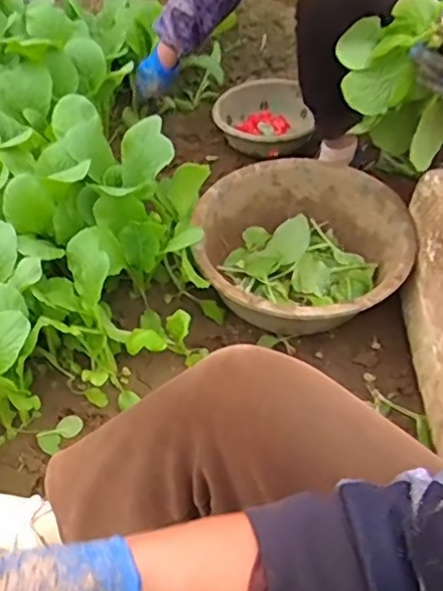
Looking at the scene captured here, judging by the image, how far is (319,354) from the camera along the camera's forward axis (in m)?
1.034

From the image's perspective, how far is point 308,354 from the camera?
3.421 feet

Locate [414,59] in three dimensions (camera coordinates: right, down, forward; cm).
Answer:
(22.1, -27.0, 83.0)

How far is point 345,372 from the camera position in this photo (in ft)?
3.346

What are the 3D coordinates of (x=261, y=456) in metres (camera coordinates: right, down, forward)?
(0.029, 0.127, 0.457)

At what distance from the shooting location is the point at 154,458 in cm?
52.2

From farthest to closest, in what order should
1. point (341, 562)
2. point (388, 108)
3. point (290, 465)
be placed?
point (388, 108)
point (290, 465)
point (341, 562)

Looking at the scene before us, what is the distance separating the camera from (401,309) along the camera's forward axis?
1072mm

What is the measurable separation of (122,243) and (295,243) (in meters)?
0.318

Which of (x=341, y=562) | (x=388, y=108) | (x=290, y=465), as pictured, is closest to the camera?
(x=341, y=562)

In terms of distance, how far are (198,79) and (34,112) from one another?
48.7 centimetres

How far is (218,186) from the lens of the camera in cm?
109.8

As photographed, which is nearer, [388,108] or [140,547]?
[140,547]

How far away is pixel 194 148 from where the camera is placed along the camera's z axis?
1433 mm

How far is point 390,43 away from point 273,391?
1.876 ft

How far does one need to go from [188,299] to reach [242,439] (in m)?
0.634

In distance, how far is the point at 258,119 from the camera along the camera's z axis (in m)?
1.418

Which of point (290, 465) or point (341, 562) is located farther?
point (290, 465)

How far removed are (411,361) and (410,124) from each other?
1.155 ft

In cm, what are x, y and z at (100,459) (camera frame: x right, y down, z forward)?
(-12.5, 17.1, 58.6)

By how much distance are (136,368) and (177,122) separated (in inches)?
27.34

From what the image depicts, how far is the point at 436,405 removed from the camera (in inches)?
35.34
